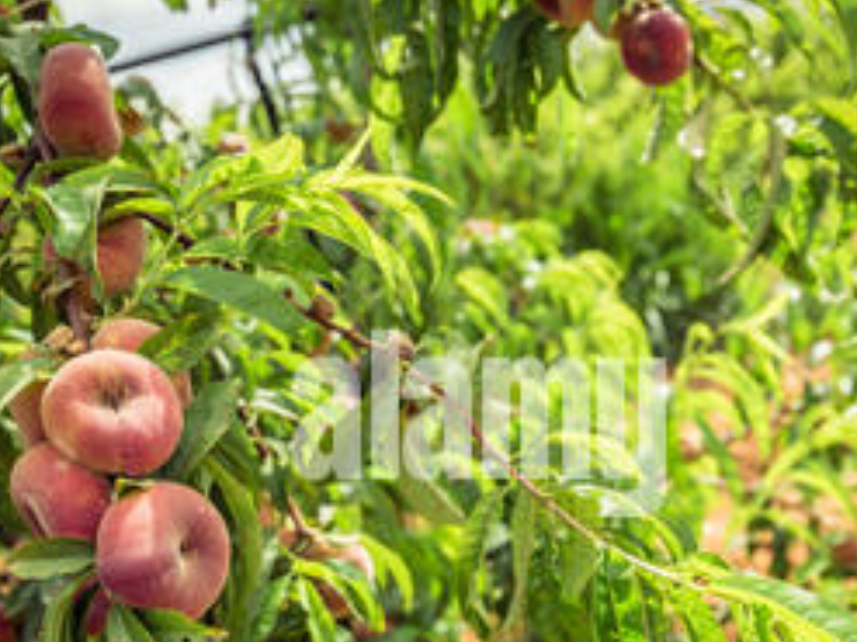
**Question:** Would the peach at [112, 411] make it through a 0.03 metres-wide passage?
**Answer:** No

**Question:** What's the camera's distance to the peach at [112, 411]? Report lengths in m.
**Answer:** 0.528 metres

